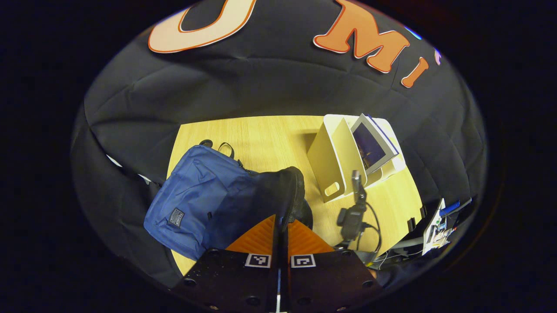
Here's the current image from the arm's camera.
Q: The bookshelf near [337, 163] vs the point at [197, 214], which is nearer the lens?
A: the point at [197, 214]
Q: Give me the depth of the point at [295, 238].
A: 9.4 cm
Q: What's the range from the camera to the point at [318, 109]?
A: 58.4 cm
Q: What distance is the point at [227, 211] from the camera at?
A: 26.9 cm
Q: what is distance of the point at [345, 147] to the camera
A: 41.2 cm
Q: State how much farther from the camera the point at [324, 145] is than the point at [312, 243].
A: 29.8 cm
Q: The bookshelf near [337, 163] is how far from the point at [312, 243]?
A: 28.6 cm
Q: How far is it from the point at [295, 238] over to the point at [345, 147]?
A: 39.8 cm
